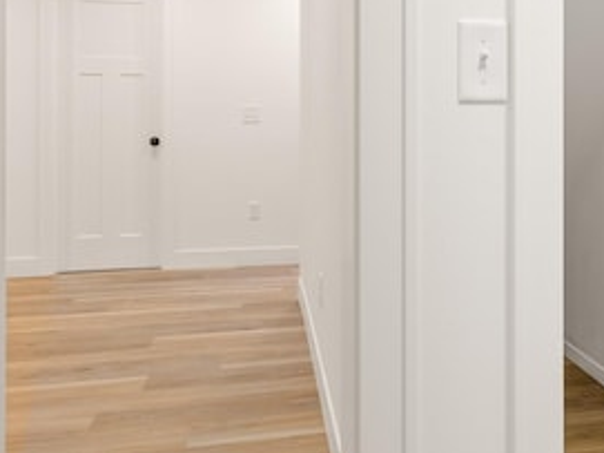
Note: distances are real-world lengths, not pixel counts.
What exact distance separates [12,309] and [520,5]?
3895 millimetres

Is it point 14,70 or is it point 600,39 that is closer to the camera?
point 600,39

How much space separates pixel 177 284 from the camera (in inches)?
183

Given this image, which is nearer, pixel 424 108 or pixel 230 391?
pixel 424 108

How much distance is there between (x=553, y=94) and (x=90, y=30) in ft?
15.3

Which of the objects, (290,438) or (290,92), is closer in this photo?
(290,438)

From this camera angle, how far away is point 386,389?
0.98 m

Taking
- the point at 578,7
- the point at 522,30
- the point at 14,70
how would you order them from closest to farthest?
the point at 522,30, the point at 578,7, the point at 14,70

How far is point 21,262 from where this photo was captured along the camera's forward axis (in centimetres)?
507

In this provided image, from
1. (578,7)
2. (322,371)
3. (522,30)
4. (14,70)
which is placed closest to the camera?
(522,30)

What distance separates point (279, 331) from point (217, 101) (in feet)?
7.38

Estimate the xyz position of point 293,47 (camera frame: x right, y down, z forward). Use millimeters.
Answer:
(-45, -1400, 5037)

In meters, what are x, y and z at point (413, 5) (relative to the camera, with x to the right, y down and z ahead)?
(0.17, -0.33, 0.92)

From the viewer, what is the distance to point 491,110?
95 cm

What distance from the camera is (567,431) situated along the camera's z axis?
217cm

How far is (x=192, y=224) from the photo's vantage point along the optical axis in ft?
16.9

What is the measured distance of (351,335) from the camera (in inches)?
39.9

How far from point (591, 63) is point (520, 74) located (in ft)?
4.75

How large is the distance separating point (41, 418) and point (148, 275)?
235 centimetres

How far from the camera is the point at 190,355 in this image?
3.20 meters

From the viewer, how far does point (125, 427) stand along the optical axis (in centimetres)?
249

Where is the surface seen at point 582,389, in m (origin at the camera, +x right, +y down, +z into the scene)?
(1.16, 0.67, 2.54)

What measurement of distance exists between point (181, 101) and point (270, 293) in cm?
171
